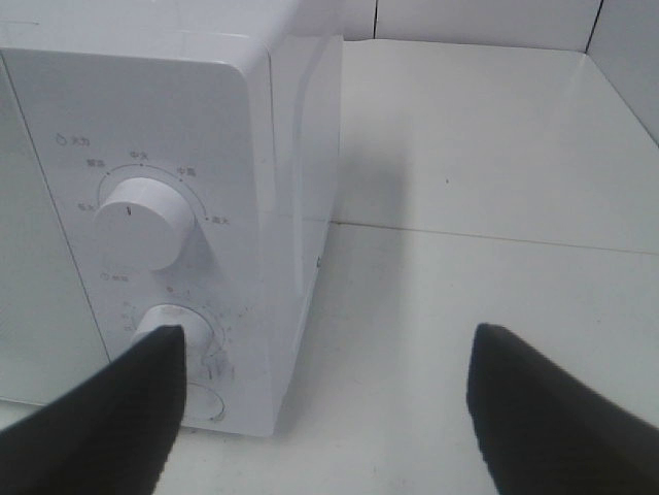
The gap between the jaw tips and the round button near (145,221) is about 12.0 cm.
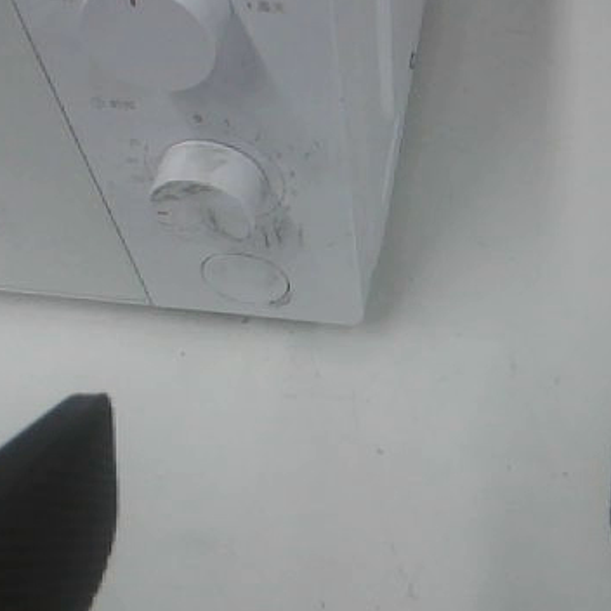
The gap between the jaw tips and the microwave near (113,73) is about 16.0 cm.
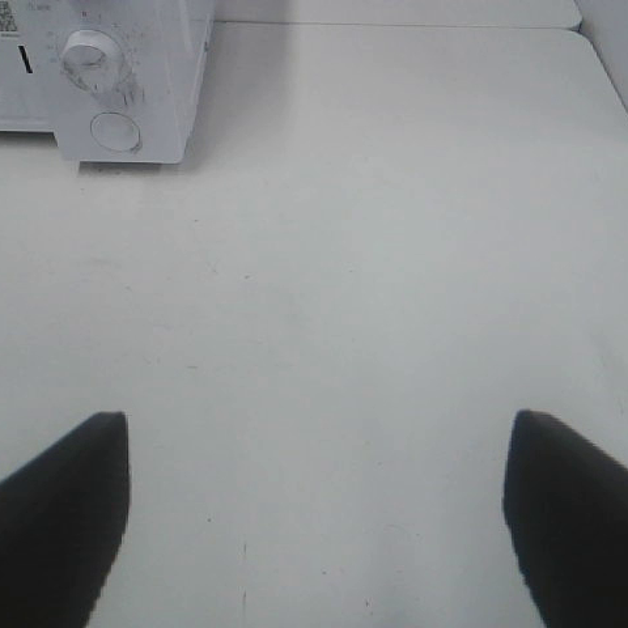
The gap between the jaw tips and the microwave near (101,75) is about 38.3 cm.
